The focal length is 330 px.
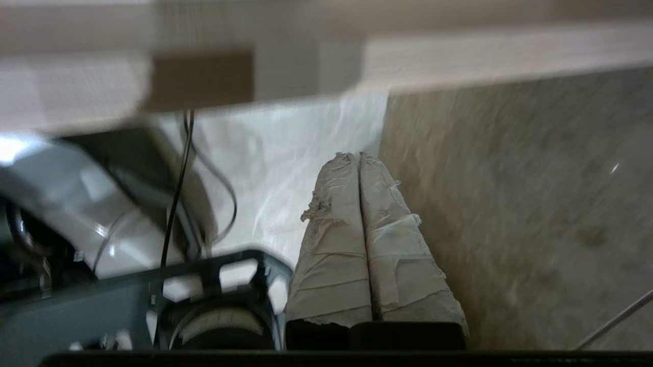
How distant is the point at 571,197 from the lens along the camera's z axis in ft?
1.117

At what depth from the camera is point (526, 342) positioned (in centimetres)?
44.0

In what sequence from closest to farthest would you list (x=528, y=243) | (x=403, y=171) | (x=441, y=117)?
(x=528, y=243)
(x=441, y=117)
(x=403, y=171)

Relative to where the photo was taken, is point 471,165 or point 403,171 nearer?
point 471,165

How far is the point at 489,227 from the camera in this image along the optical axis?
47.2 cm

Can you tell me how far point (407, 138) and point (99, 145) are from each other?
520 mm

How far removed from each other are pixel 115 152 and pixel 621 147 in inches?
20.13

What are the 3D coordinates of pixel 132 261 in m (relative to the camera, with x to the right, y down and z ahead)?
(-0.256, 0.100, 0.424)

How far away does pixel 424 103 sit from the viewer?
0.586 metres

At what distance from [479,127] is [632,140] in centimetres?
19.2

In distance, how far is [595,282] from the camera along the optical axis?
1.086 ft

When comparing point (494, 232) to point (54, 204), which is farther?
point (494, 232)

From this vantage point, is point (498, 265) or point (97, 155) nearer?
point (97, 155)

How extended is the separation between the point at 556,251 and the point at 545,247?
0.049 feet

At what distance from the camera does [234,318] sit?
0.843ft

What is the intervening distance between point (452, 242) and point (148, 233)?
1.573ft

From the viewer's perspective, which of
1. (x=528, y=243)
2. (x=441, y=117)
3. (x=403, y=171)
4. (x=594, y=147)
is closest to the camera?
(x=594, y=147)

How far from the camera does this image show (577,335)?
1.184 feet

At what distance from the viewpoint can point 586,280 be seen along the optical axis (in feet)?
1.113

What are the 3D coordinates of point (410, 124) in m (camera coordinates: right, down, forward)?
(0.162, -0.118, 0.648)

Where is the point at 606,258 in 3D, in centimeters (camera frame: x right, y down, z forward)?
(27.1, 7.2, 31.5)

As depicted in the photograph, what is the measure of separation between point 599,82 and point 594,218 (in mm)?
130

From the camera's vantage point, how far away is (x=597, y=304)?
33.3cm
